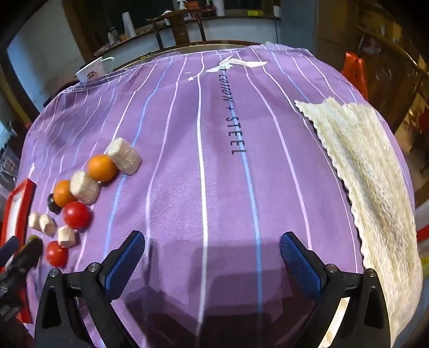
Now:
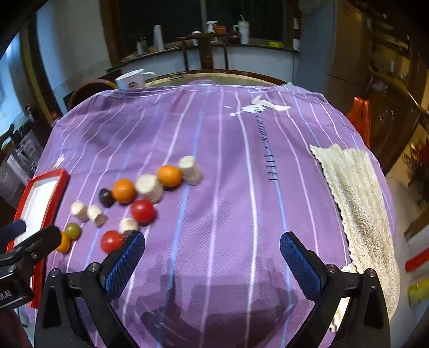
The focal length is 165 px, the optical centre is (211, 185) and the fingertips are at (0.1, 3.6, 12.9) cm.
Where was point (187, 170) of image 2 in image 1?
[114, 157]
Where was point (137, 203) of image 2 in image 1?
[68, 207]
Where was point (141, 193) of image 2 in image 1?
[74, 195]
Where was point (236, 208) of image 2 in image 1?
[176, 201]
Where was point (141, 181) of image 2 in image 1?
[74, 180]
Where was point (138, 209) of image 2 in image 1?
[69, 214]
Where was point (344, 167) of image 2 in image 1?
[346, 127]
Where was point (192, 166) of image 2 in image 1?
[117, 151]
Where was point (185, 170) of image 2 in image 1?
[113, 158]
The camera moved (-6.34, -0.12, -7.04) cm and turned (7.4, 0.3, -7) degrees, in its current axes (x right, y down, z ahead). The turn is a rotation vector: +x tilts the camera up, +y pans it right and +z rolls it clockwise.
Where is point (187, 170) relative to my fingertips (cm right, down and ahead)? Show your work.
Same point in image 1: (114, 157)
Lens distortion: too large to triangulate
Depth ≈ 21.9 cm
Right of the camera = (x - centre x) * depth / focal length = (187 - 211) * 21.9 / 165 = -3.2 cm
Down from the camera = (y - centre y) * depth / focal length = (170 - 185) * 21.9 / 165 = -2.0 cm
Offset = (right, down, depth) - fingertips = (-3.2, -2.0, 21.9) - (0.1, 3.6, 12.9) = (-3.3, -5.6, 9.0) cm
Is that point where the fingertips would close? no
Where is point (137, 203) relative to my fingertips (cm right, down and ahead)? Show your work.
Same point in image 1: (68, 207)
Lens distortion: too large to triangulate
Depth ≈ 19.1 cm
Right of the camera ≈ -9.1 cm
Down from the camera ≈ 2.3 cm
Offset = (right, down, depth) - fingertips = (-9.1, 2.3, 19.1) - (0.1, 3.6, 12.9) = (-9.2, -1.3, 6.2) cm
Is that point where the fingertips would close? no
